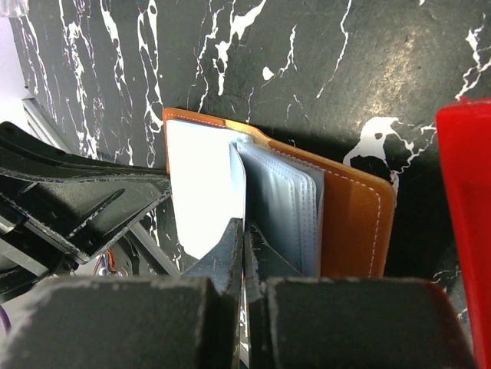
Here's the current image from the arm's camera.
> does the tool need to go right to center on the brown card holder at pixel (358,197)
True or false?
True
